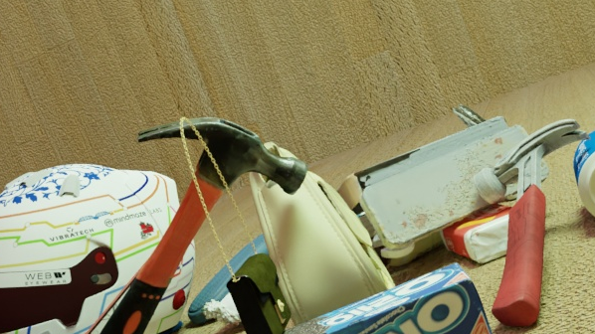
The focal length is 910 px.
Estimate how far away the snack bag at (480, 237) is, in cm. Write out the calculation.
Endpoints: (441, 234), (508, 234)
Actual size ≈ 7.1 cm
Size in the image = 508 - 441 = 67 px
Depth = focal length * actual size / size in the image = 910 * 7.1 / 67 = 96.4 cm
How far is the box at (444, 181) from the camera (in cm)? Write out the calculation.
Endpoints: (348, 204), (526, 131)
Actual size ≈ 21.6 cm
Size in the image = sqrt((526 - 348)^2 + (204 - 131)^2) = 192 px
Depth = focal length * actual size / size in the image = 910 * 21.6 / 192 = 102.4 cm
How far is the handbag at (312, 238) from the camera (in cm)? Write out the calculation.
Endpoints: (253, 173), (305, 321)
Actual size ≈ 14.9 cm
Size in the image = sqrt((305 - 253)^2 + (321 - 173)^2) = 157 px
Depth = focal length * actual size / size in the image = 910 * 14.9 / 157 = 86.4 cm
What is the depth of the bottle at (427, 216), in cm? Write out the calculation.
Endpoints: (367, 205), (484, 205)
Actual size ≈ 13.6 cm
Size in the image = 484 - 367 = 117 px
Depth = focal length * actual size / size in the image = 910 * 13.6 / 117 = 105.8 cm
